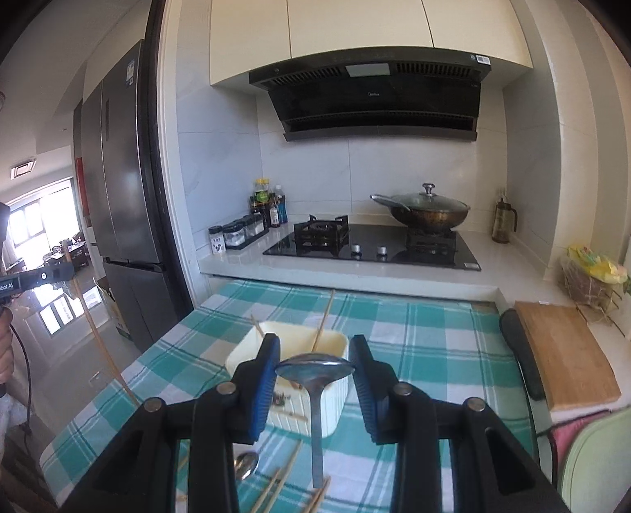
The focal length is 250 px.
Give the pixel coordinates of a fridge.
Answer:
[121,175]

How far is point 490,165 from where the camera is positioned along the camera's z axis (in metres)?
0.92

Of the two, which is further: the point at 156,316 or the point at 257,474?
the point at 156,316

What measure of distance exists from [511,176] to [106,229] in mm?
2089

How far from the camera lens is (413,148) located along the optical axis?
102.9 centimetres

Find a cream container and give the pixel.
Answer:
[252,343]

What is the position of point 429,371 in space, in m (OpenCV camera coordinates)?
(0.225, 0.221, 0.419)

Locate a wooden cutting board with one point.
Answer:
[563, 351]

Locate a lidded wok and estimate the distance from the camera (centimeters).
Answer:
(424, 212), 74.5 centimeters

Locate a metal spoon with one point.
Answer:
[315,369]

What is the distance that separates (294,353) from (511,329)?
18.43 inches

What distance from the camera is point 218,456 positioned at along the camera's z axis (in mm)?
42

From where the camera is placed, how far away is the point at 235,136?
1051 millimetres

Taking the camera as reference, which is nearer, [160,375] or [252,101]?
[160,375]

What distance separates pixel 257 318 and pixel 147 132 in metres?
0.78

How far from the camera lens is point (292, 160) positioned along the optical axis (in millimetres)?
1240

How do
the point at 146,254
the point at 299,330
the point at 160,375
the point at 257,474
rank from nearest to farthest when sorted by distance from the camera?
the point at 257,474 < the point at 299,330 < the point at 160,375 < the point at 146,254

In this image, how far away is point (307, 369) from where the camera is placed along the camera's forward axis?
99 mm

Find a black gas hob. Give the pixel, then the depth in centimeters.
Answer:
[371,245], 91.5 centimeters

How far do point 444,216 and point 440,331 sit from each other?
399 mm

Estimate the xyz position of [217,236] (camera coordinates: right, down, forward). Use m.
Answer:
(-0.377, -0.081, 0.916)

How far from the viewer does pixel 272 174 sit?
4.271 feet

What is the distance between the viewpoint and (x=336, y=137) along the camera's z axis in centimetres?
113.0
